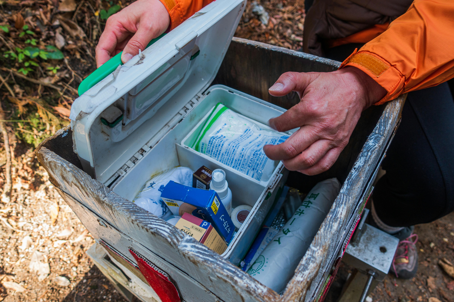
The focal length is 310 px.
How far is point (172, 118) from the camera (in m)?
0.605
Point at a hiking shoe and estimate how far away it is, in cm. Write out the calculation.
Location: (406, 258)
Edge pixels: (401, 278), (411, 235)
Apparent size = sqrt((411 - 401)^2 + (278 - 235)^2) = 44 px
True size ≈ 11.9 cm
Distance from the camera = focal length * true size / apparent size = 310 * 11.9 / 44 = 83.8 cm
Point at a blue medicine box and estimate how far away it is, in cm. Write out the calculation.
Location: (201, 205)
Edge pixels: (165, 186), (234, 227)
Apparent size = sqrt((234 - 165)^2 + (227 - 186)^2) = 80 px
True size ≈ 12.3 cm
Distance from the camera = focal length * true size / apparent size = 310 * 12.3 / 80 = 47.7 cm
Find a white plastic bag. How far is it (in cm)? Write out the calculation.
Location: (295, 237)
Edge pixels: (263, 284), (335, 178)
Apparent size = sqrt((335 - 263)^2 + (284 - 178)^2) = 128 px
True size ≈ 20.4 cm
Distance from the camera = focal length * true size / apparent size = 310 * 20.4 / 128 = 49.4 cm
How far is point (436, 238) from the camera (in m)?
0.890
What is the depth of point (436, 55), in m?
0.428
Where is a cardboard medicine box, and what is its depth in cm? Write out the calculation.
Location: (201, 232)
Edge pixels: (180, 218), (226, 249)
Apparent size = sqrt((226 - 180)^2 + (249 - 218)^2) = 55 px
True size ≈ 7.8 cm
Distance from the camera = focal length * true size / apparent size = 310 * 7.8 / 55 = 44.0 cm
